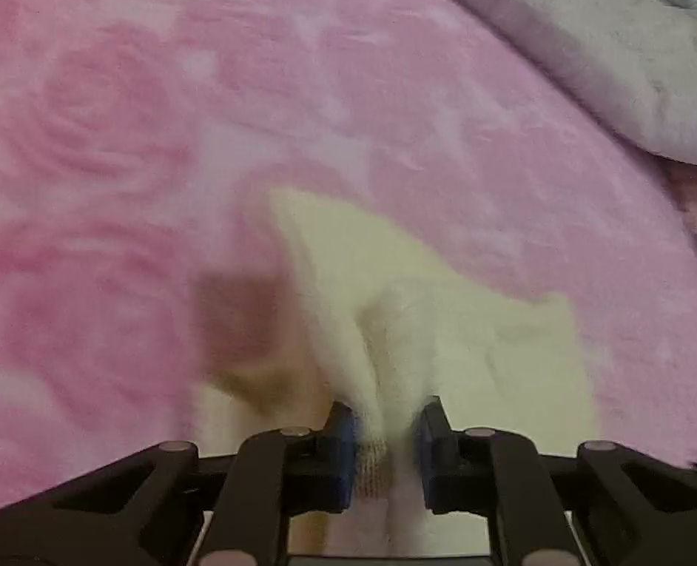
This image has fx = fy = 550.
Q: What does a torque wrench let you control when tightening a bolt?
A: It lets you control how much turning force is applied to the bolt.
Q: Depth check: which is nearer the camera, point column 504, row 453 or the point at pixel column 659, row 52?
A: point column 504, row 453
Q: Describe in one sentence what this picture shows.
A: A dark two-fingered gripper pinches a pale yellow cloth above a pink bedspread or blanket with a rose-like pattern, with a greyish fabric in the upper right corner.
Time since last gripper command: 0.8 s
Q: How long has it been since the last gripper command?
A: 0.8 seconds
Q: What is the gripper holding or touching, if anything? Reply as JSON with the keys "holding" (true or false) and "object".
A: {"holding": true, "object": "pale yellow cloth"}
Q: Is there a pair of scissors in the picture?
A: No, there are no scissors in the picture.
Q: How far does point column 634, row 436 lie from the point of view of this shot?
A: 42.1 centimeters
